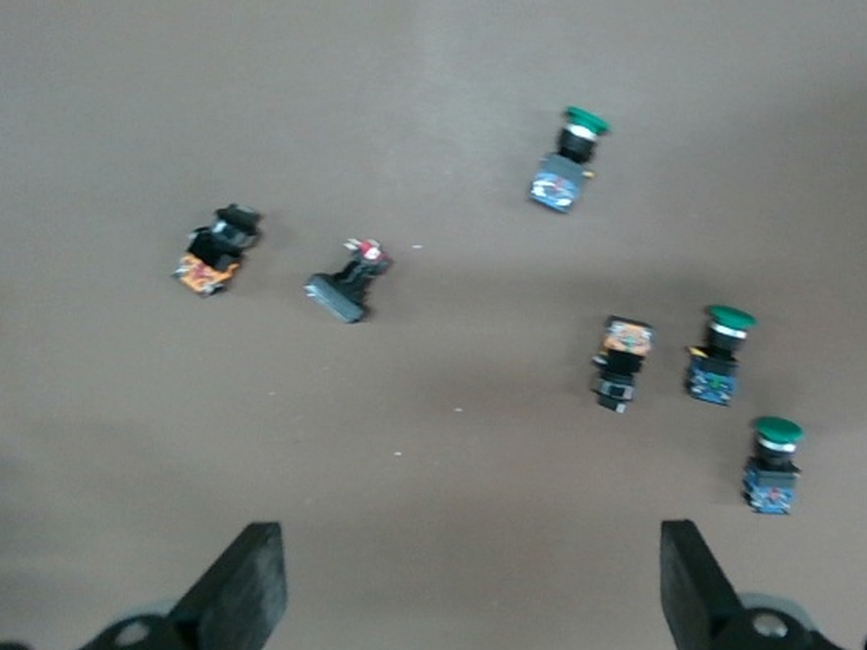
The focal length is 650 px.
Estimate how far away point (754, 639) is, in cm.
10.1
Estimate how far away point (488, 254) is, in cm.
54.1
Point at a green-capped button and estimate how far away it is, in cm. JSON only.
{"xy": [774, 430], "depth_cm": 54.7}
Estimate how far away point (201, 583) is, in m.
0.123
